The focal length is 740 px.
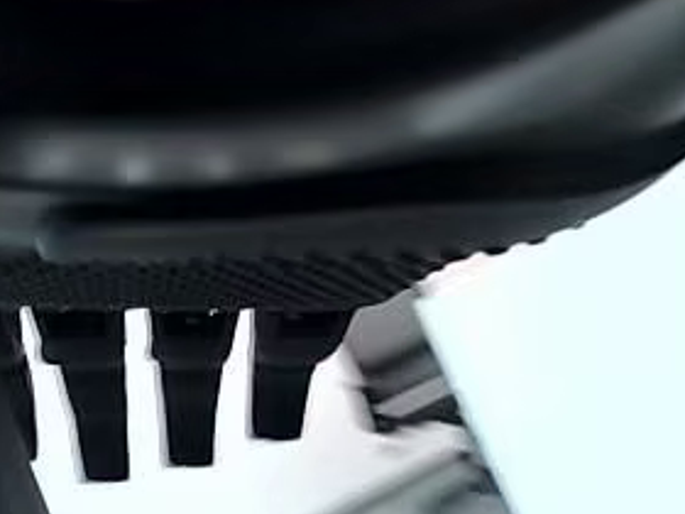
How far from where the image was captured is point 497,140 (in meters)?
0.06

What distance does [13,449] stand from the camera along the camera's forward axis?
6.6 cm

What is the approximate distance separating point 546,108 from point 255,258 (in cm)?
2.8

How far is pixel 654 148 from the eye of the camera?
0.229 feet

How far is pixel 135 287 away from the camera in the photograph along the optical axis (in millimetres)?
79

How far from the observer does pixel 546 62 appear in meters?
0.06

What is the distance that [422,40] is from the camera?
56 millimetres

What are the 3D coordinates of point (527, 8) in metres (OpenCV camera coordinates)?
(0.012, -0.016, 0.055)

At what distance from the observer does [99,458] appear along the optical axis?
0.16 metres

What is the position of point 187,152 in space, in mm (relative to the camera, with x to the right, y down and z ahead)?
(-12, -8, 57)

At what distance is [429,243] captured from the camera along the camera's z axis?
7.2cm

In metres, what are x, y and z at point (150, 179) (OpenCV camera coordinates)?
(-0.015, -0.006, 0.059)

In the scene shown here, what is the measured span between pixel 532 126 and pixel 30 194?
4.0 centimetres

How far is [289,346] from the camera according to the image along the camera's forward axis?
0.14 m
